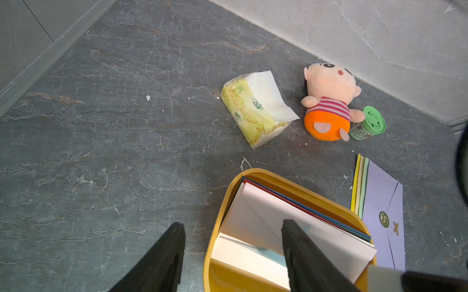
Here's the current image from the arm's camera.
**If you rotated the image a full 360 degrees, which side of the yellow tissue pack would the lilac envelope be on, right or left?**
Right

**When the wrist drifts right in the image from above the yellow tissue pack, is it going toward or away from the plush doll?**
Toward

